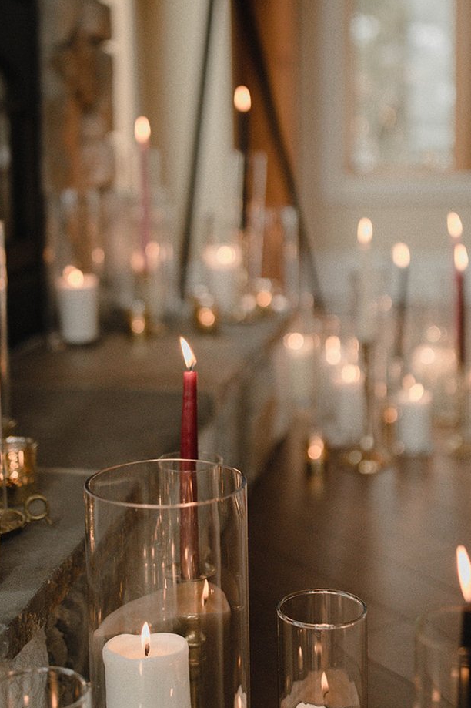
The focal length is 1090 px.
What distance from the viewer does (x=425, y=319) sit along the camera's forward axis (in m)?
4.08

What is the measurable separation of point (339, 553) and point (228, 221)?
1208mm

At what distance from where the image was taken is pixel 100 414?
1.90m

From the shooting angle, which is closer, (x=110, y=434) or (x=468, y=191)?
(x=110, y=434)

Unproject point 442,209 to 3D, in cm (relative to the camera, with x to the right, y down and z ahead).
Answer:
(96, -67, 503)

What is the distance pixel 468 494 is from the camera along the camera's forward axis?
2.24 meters

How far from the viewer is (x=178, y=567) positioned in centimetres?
98

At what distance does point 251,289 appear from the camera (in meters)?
2.91

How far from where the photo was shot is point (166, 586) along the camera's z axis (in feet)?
3.22

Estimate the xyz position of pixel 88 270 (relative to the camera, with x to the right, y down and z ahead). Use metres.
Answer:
(-0.36, -0.20, 2.64)

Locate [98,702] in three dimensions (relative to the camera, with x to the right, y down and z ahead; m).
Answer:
(-0.13, 0.32, 1.00)

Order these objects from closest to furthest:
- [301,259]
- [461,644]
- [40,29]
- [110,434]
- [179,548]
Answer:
[461,644], [179,548], [110,434], [40,29], [301,259]

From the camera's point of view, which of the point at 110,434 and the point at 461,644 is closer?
the point at 461,644

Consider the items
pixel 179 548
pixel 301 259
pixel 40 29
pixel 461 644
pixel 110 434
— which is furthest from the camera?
pixel 301 259

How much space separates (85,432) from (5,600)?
2.32 ft

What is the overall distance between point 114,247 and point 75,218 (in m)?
0.24

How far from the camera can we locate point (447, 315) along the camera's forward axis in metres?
4.18

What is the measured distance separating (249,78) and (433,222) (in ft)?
3.56

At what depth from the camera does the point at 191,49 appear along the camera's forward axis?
15.8 feet

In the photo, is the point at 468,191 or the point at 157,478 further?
the point at 468,191

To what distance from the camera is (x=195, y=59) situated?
4.82m

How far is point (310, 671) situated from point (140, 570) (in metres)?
0.21

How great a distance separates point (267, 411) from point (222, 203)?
94.2 inches
